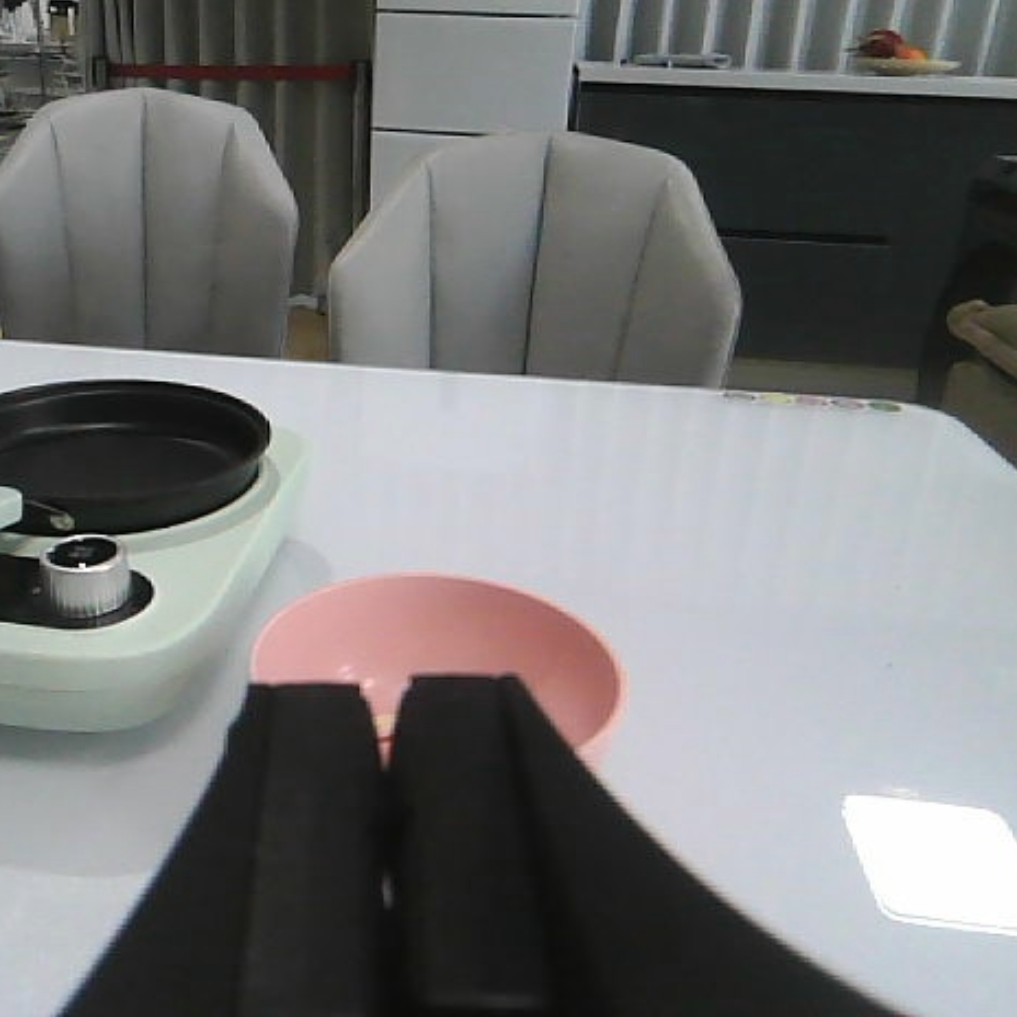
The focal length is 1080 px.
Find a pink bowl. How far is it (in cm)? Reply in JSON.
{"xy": [378, 632], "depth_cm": 43.0}
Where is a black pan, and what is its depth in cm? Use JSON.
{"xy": [115, 456], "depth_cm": 56.0}
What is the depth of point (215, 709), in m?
0.450
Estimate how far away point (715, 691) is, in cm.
48.2
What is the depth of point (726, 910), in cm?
7.4
